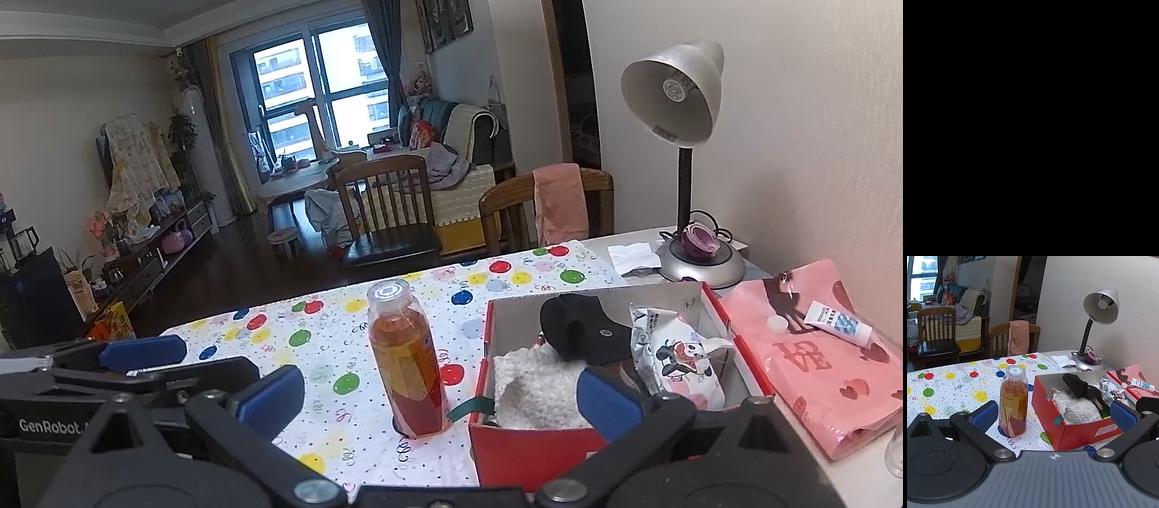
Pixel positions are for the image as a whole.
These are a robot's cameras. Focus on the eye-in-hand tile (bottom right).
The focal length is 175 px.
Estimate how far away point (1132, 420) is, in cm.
9.9
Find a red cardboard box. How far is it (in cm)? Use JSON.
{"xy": [1079, 432], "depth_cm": 37.9}
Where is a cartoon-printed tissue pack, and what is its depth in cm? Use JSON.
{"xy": [1112, 391], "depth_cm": 48.3}
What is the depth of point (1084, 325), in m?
1.09
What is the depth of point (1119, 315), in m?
0.90
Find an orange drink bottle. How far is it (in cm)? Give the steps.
Location: (1014, 403)
Opposite edges: (999, 400), (1027, 402)
Span in pixels = √((1027 − 999)² + (402 − 400)²) = 28 px
Actual span ≈ 6.5 cm
Distance from the camera = focal length × actual span / span in pixels = 175 × 6.5 / 28 = 40.6 cm
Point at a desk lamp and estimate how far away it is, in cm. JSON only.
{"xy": [1100, 321], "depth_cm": 68.3}
